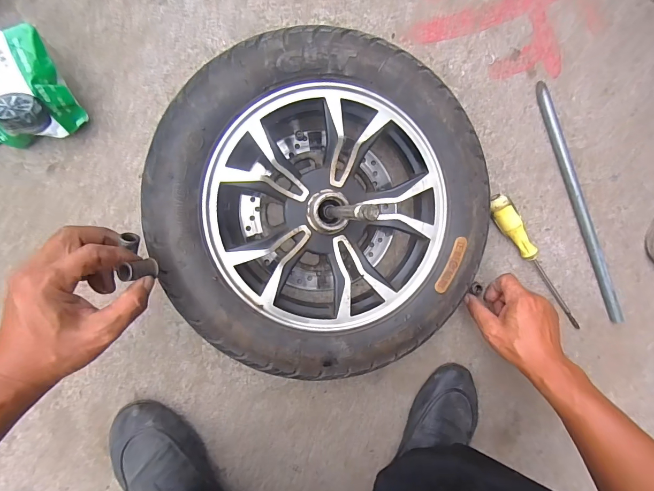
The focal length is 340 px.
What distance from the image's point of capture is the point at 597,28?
0.496m

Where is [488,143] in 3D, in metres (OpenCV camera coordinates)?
(0.238, -0.150, 0.497)

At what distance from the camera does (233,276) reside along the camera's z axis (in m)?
0.367

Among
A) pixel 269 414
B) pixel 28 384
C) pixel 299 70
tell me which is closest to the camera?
pixel 28 384

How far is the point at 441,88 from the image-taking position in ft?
1.234

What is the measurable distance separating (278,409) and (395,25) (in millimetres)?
558

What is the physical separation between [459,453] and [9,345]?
0.404 metres

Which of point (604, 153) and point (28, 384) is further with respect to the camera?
point (604, 153)

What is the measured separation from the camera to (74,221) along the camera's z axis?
431 millimetres

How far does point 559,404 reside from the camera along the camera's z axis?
0.370 m

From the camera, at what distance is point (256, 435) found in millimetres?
486

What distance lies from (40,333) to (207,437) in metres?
0.300

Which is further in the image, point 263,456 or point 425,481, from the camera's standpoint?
point 263,456

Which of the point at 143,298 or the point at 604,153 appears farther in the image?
the point at 604,153

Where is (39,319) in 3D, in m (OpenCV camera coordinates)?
(-0.218, 0.056, 0.259)

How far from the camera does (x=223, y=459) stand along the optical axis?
48.1cm

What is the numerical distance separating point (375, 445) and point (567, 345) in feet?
1.141

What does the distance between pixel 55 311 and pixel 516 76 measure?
2.003 feet

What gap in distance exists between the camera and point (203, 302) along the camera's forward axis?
0.356 m

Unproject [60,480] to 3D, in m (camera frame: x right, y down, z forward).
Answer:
(-0.354, 0.312, 0.453)

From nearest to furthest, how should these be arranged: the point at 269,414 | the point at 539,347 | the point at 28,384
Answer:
the point at 28,384
the point at 539,347
the point at 269,414

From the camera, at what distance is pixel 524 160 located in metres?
0.505

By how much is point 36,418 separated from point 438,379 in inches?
21.43
